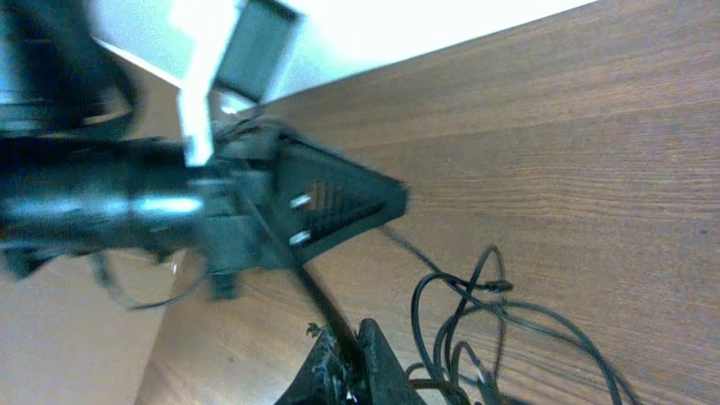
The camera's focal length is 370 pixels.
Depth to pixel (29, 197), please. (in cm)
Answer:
Maybe 15.5 centimeters.
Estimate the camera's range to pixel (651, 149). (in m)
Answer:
About 0.323 meters.
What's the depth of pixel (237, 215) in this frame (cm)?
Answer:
It's roughly 15.5 centimeters from the lens.
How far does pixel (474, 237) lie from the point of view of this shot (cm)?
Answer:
Roughly 40.8 centimeters from the viewpoint.
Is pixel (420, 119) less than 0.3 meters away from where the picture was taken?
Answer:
nope
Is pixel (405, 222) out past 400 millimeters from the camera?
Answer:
yep
